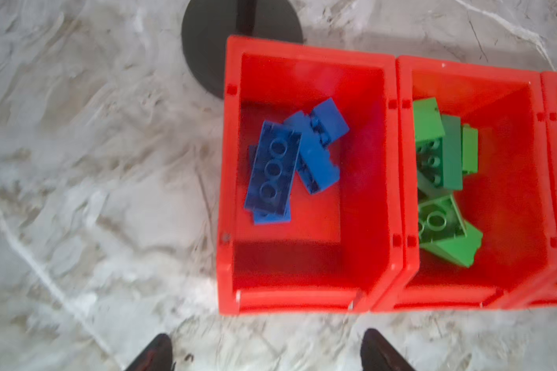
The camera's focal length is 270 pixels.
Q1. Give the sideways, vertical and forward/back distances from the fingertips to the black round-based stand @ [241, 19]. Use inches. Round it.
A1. 1 inch to the left, 4 inches up, 8 inches forward.

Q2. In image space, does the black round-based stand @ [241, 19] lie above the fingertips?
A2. Yes.

